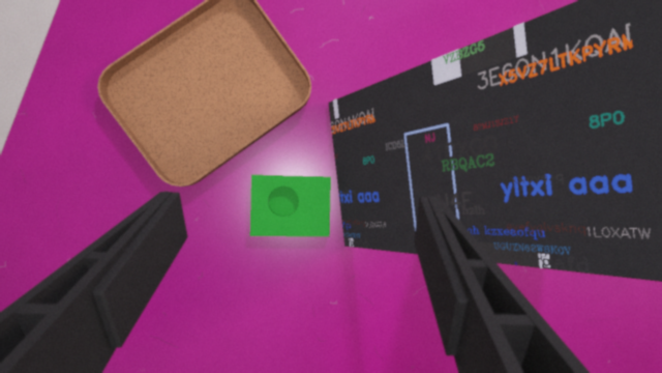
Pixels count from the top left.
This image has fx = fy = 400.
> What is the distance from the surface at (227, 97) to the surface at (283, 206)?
Approximately 10 cm.
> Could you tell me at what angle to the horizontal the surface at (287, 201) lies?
Approximately 0°.
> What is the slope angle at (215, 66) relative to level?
Approximately 0°.
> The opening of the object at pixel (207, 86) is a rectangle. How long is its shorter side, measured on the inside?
Approximately 11 cm.
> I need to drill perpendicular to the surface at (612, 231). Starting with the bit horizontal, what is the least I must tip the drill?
Approximately 30°.
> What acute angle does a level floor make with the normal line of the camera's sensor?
Approximately 85°.
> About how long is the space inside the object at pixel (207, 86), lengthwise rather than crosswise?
Approximately 14 cm.
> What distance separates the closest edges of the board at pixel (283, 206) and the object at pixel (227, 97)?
Approximately 2 cm.
